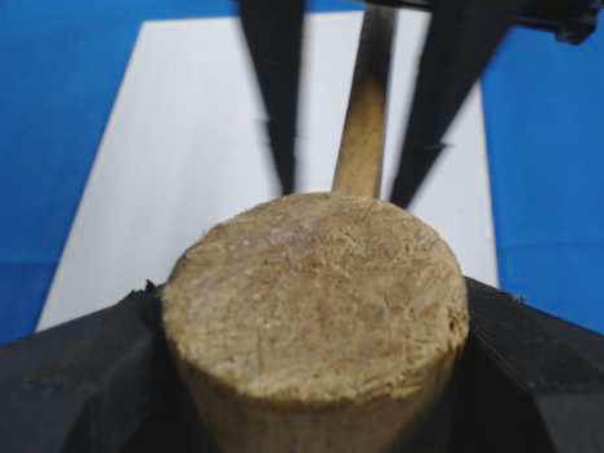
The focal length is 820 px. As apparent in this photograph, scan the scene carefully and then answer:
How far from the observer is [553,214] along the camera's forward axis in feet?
1.416

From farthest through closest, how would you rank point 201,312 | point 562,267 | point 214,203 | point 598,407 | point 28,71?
1. point 28,71
2. point 214,203
3. point 562,267
4. point 201,312
5. point 598,407

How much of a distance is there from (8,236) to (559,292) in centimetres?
30.0

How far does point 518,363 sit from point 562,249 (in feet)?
1.079

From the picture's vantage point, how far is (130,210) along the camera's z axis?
46.7cm

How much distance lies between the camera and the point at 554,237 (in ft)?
1.378

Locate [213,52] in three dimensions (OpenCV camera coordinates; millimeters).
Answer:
(-60, -119, 563)

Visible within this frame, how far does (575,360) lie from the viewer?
102 mm

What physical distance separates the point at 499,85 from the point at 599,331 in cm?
18.8

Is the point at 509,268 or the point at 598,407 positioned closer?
the point at 598,407

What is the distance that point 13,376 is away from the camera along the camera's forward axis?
3.86 inches

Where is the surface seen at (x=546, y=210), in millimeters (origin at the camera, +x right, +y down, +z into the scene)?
(130, -9, 434)

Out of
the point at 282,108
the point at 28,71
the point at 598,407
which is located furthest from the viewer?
the point at 28,71

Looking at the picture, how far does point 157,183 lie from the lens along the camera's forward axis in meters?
0.480

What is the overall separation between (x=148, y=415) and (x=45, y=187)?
39.8cm

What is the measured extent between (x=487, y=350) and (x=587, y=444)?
0.081ft

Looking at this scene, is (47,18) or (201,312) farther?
(47,18)

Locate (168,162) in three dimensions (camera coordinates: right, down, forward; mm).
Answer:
(-80, -38, 491)

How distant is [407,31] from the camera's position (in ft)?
1.812

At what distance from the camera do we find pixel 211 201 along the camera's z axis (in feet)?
1.524

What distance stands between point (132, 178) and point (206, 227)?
0.065 metres

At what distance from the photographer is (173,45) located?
0.573m

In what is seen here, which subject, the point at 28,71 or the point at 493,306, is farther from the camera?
the point at 28,71
